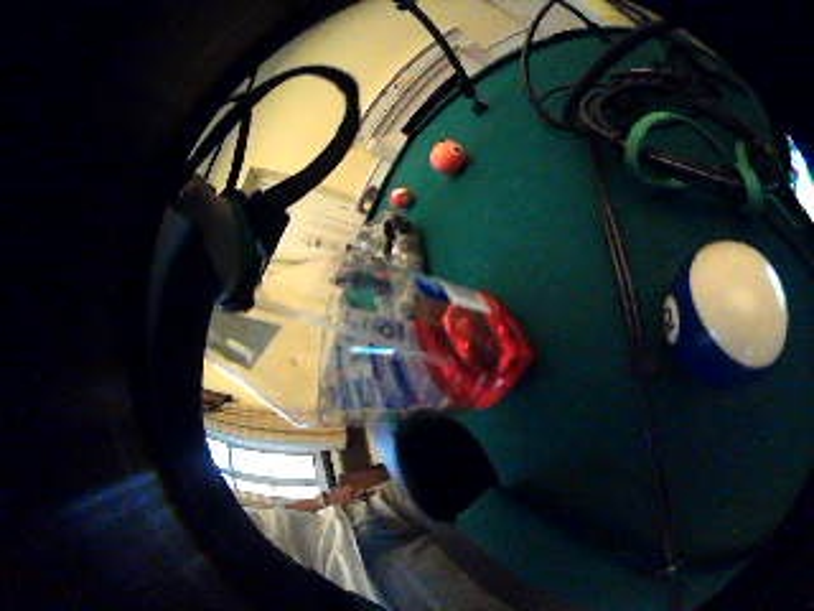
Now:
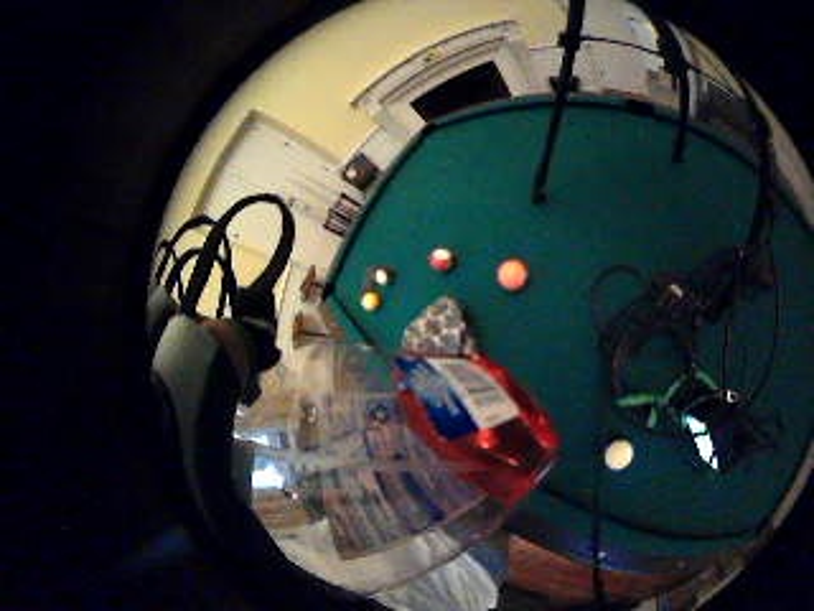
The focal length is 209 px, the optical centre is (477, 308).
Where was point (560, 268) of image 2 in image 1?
[498, 129]
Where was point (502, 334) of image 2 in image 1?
[448, 219]
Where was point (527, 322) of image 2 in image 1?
[471, 188]
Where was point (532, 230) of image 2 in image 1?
[475, 129]
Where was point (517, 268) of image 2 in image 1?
[444, 143]
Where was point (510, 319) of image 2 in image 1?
[455, 200]
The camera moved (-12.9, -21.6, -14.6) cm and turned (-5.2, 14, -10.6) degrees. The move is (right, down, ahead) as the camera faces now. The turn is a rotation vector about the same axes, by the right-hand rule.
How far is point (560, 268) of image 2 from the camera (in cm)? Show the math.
Same point in image 1: (498, 129)
Lens distortion: too large to triangulate
Estimated depth ~ 36.9 cm
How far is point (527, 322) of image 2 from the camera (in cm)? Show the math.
Same point in image 1: (471, 188)
Lens distortion: too large to triangulate
Estimated depth ~ 38.0 cm
